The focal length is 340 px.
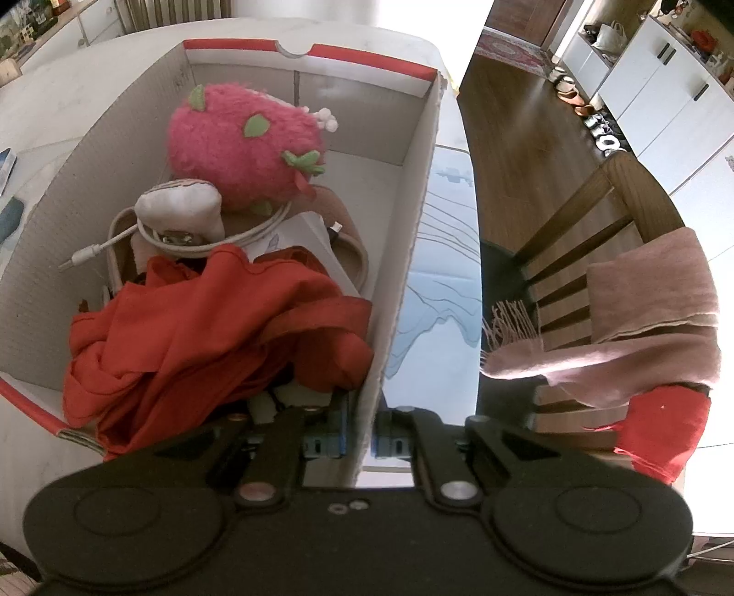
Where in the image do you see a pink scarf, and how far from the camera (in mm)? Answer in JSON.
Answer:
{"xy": [656, 317], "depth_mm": 300}

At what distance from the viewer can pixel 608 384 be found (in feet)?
1.16

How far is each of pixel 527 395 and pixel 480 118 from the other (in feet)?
4.44

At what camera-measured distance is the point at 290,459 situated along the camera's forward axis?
2.68 inches

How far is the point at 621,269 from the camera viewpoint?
35.2cm

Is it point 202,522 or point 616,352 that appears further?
point 616,352

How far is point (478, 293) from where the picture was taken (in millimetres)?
230

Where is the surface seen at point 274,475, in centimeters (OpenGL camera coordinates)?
(-1.9, -3.4, -6.2)

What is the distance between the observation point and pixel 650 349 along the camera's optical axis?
0.30 metres

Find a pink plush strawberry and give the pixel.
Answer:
(243, 142)

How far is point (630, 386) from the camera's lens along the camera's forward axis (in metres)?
0.32

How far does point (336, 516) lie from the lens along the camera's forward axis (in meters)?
0.05

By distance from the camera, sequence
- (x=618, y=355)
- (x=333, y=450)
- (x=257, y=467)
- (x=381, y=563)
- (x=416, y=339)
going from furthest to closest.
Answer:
1. (x=618, y=355)
2. (x=416, y=339)
3. (x=333, y=450)
4. (x=257, y=467)
5. (x=381, y=563)

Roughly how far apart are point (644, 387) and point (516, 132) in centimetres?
143.3

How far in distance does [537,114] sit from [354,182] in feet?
5.67

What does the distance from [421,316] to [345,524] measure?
0.599 feet

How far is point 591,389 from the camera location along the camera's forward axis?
1.262 ft

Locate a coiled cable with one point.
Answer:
(190,248)

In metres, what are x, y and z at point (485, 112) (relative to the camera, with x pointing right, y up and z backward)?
(0.564, 0.939, -1.357)

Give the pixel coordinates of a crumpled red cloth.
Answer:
[216,330]

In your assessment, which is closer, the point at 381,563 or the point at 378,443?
the point at 381,563

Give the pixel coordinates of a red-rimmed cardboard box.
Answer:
[422,193]

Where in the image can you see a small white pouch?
(184, 209)
